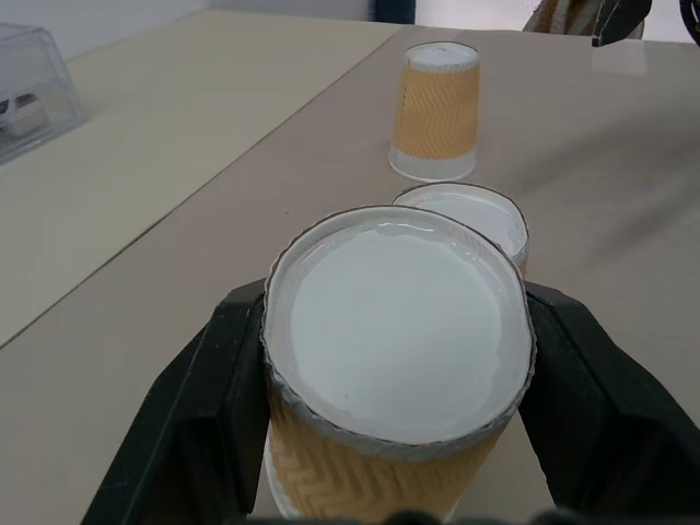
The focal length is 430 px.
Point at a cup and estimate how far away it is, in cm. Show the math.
Location: (399, 341)
Edges: (267, 367), (532, 359)
Apparent size = √((532 − 267)² + (367 − 359)²) = 265 px
Real size ≈ 4.5 cm
Depth = focal length × real size ÷ apparent size = 430 × 4.5 ÷ 265 = 7.3 cm
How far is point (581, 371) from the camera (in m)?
0.065
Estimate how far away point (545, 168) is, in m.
0.348
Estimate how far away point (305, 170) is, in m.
0.360
